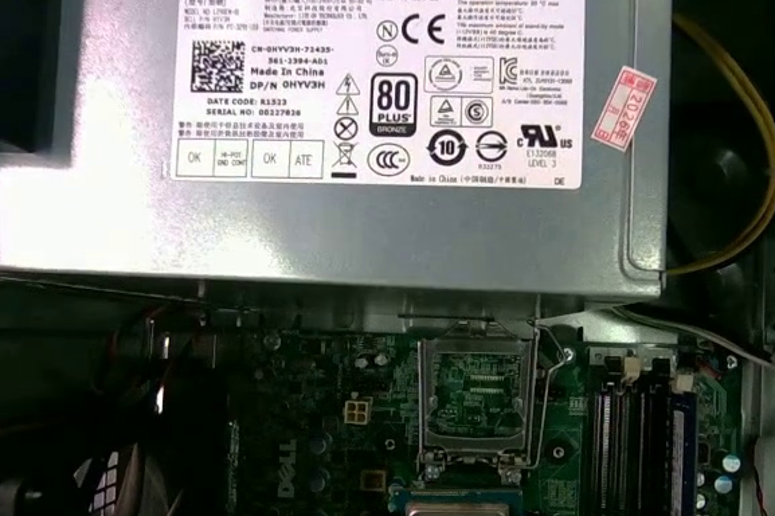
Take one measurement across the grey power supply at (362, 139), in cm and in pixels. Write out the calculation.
Physical size ≈ 11.3 cm
Endpoints: (73, 134), (668, 146)
Apparent size = √((668 - 73)² + (146 - 134)²) = 595 px
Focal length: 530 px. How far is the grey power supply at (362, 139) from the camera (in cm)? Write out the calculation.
Depth = focal length · physical size / apparent size = 530 · 11.3 / 595 = 10.1 cm
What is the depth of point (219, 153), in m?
0.100
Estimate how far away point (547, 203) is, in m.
0.098
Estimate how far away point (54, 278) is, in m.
0.112
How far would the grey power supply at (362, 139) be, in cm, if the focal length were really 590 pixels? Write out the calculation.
Depth = focal length · physical size / apparent size = 590 · 11.3 / 595 = 11.2 cm
